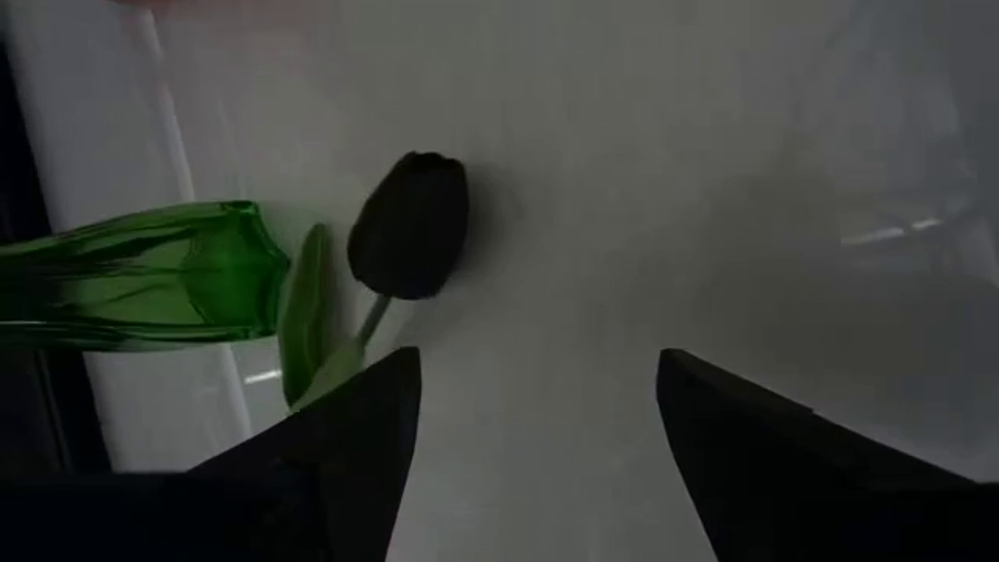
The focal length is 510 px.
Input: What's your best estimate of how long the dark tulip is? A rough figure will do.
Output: About 46 millimeters
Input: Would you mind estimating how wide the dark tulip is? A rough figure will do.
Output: About 32 millimeters
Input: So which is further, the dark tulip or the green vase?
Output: The green vase
